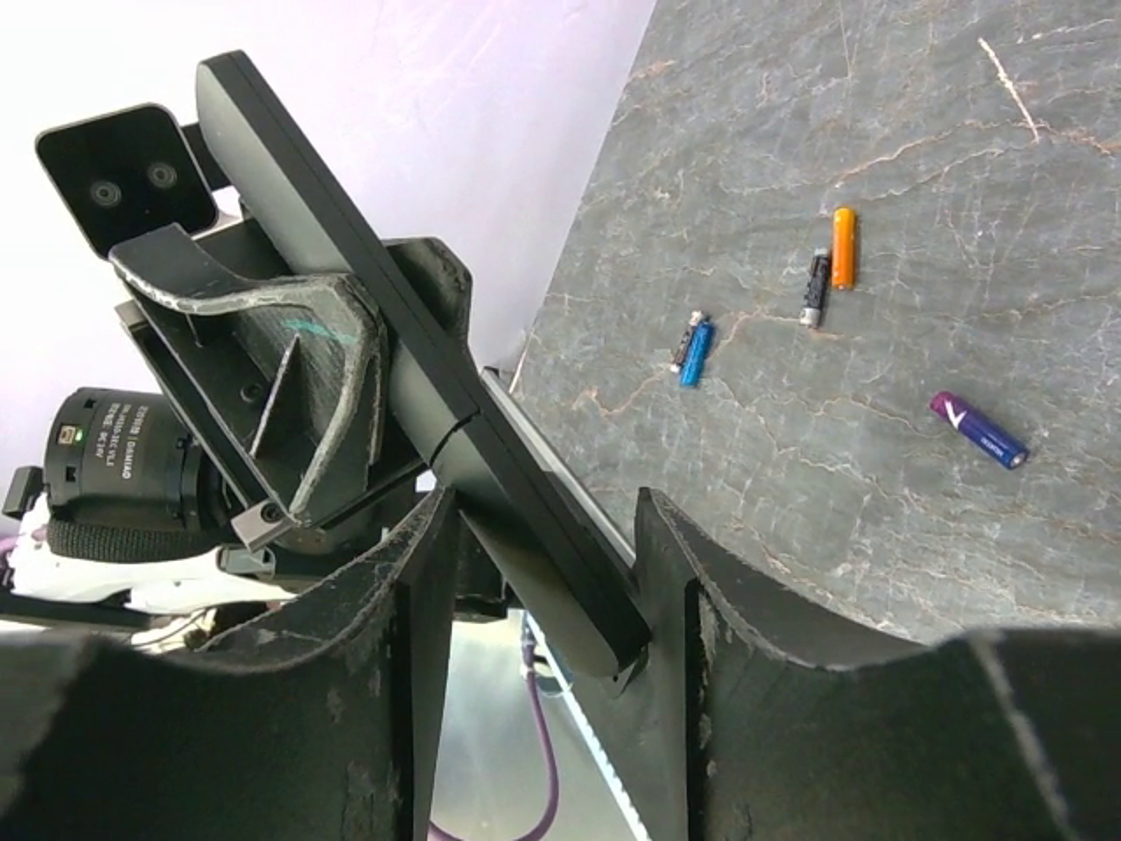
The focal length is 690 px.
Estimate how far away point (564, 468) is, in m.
0.571
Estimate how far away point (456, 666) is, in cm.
67.7
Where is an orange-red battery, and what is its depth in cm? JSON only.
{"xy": [843, 218], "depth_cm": 35.7}
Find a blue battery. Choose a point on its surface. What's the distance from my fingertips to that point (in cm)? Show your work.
Where the fingertips would meet: at (547, 505), depth ≈ 14.9 cm
Blue battery: at (948, 403), depth ≈ 29.1 cm
Ahead = object depth − fingertip depth = 29.1 − 14.9 = 14.2 cm
Right of the fingertips ≈ 17.0 cm
Down from the fingertips ≈ -2.6 cm
Straight-line distance = √(ahead² + right² + down²) = √(14.2² + 17.0² + (-2.6)²) = 22.3 cm
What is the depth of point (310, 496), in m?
0.169
